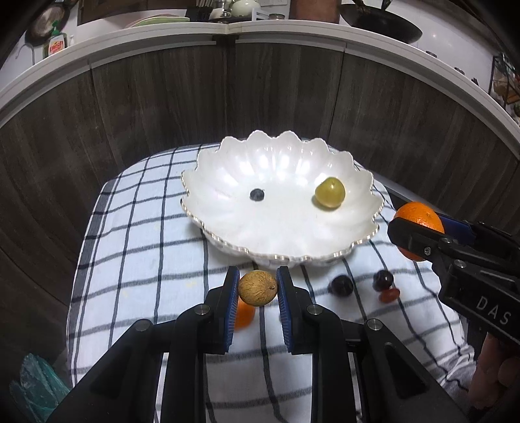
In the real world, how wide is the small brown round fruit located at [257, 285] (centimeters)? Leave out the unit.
2.2
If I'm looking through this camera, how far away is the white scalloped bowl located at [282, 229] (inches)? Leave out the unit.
10.9
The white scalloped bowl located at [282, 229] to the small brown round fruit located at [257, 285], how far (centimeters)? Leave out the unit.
17.6
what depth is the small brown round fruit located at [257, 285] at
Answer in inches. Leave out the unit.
4.1
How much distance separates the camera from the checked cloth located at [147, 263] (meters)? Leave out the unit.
0.233
